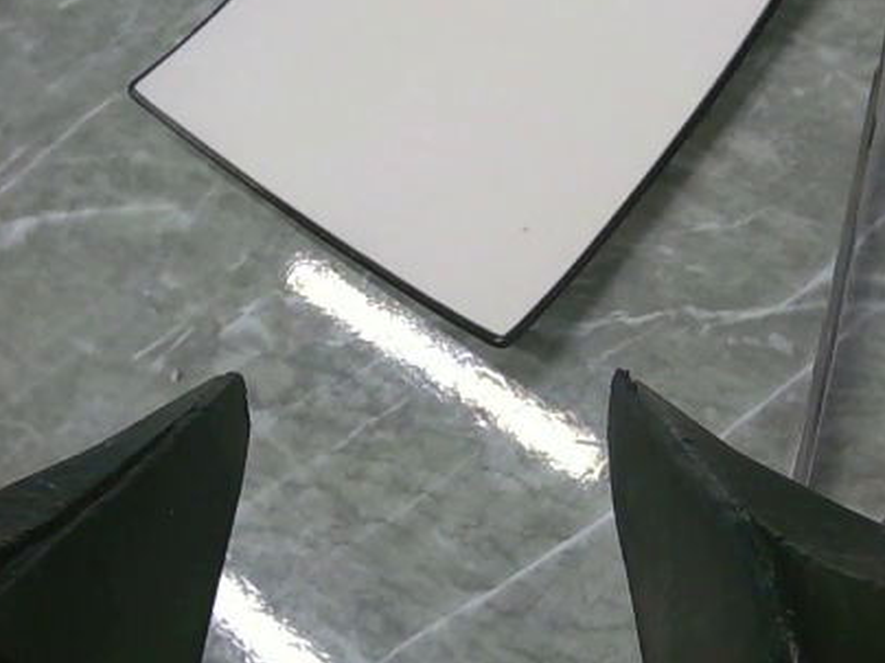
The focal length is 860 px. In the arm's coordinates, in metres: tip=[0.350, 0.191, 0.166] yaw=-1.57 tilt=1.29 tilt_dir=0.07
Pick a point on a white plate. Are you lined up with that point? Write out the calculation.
White plate: pixel (467, 57)
Going straight down, the gripper lands at: (565, 527)
Error right in the picture ≈ -0.028 m
Error up in the picture ≈ 0.184 m
Picture right, in the arm's axes = (cos(yaw), sin(yaw)) = (cos(-1.57), sin(-1.57)) = (0.001, -1.000)
Picture up, in the arm's axes = (-sin(yaw), cos(yaw)) = (1.000, 0.001)
Move = error right × picture right + error up × picture up = -0.028 × (0.001, -1.000) + 0.184 × (1.000, 0.001) = (0.184, 0.028) m
Goal = tip + move = (0.350, 0.191) + (0.184, 0.028) = (0.534, 0.219) m
Distance to move = √(0.184² + 0.028²) = 0.186 m
Lined up (within 0.02 m)? 0.186 ≥ 0.02, so no
